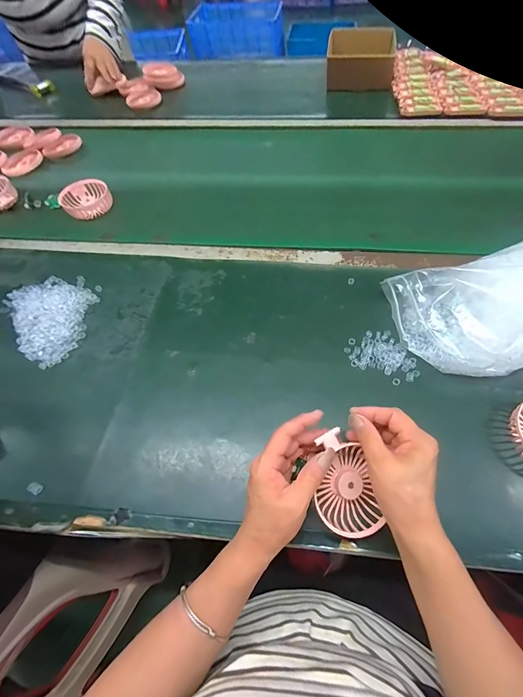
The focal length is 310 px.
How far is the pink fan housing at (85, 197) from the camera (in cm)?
61.2
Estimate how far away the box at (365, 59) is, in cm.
85.5
